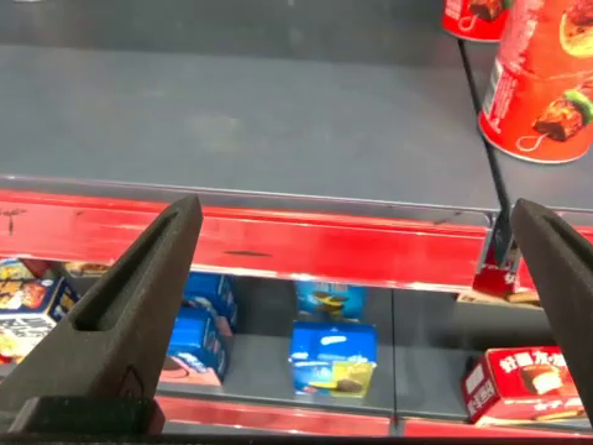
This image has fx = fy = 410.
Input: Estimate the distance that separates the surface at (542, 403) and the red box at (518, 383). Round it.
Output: Around 4 cm.
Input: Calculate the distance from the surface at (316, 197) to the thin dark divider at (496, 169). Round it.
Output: Around 10 cm.
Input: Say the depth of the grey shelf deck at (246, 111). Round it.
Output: Around 25 cm.
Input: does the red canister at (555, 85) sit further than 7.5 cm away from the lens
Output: Yes.
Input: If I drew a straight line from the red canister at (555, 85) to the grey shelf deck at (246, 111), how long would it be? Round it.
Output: Around 17 cm.
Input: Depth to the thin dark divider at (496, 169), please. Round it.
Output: Around 21 cm.
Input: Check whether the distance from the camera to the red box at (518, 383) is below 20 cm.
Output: No.
